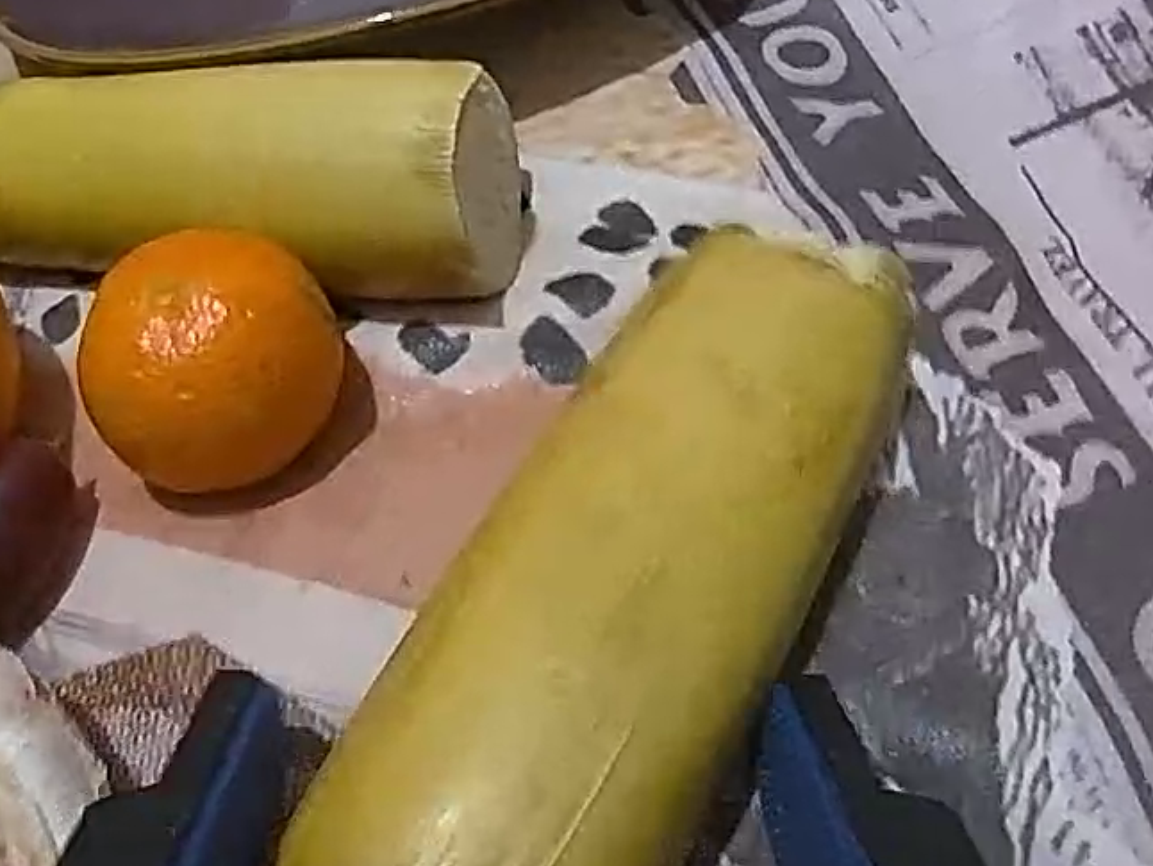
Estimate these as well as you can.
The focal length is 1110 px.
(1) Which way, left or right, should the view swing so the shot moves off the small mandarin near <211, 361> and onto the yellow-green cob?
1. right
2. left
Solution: 1.
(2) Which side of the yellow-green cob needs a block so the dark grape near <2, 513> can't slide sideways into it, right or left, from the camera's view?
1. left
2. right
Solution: 1.
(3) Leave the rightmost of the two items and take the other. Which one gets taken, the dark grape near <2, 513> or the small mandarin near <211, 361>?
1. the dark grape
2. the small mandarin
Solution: 1.
